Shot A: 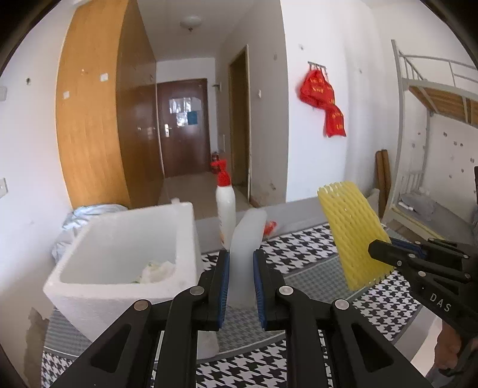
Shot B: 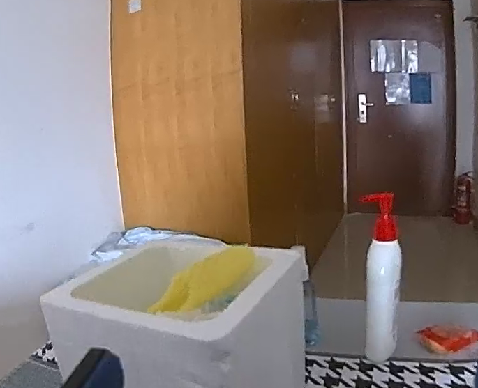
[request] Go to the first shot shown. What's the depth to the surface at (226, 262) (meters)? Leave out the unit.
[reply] 0.107
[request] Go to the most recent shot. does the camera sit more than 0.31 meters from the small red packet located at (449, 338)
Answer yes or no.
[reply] Yes.
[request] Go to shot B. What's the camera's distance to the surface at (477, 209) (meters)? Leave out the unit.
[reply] 3.187
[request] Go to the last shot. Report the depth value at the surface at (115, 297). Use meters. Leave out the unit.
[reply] 0.392
